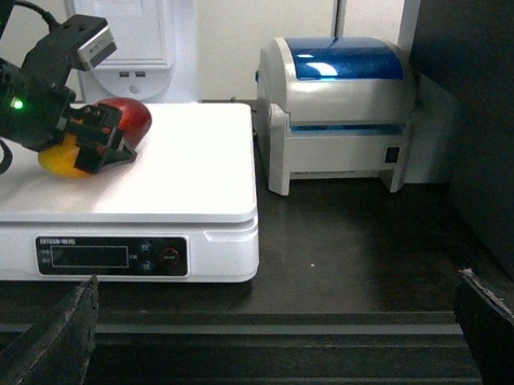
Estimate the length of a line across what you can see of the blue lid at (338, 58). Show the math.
Actual span ≈ 11.9 cm
Opposite edges: (294, 59), (397, 57)
Span in the image = √((397 - 294)² + (59 - 57)²) = 103 px
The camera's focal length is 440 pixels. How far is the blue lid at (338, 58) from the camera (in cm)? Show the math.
Distance from the camera = focal length · actual span / span in the image = 440 · 11.9 / 103 = 50.8 cm
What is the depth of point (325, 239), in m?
0.480
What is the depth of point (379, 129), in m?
0.520
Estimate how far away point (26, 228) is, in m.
0.373
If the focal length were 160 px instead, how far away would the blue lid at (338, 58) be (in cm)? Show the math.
Distance from the camera = focal length · actual span / span in the image = 160 · 11.9 / 103 = 18.5 cm
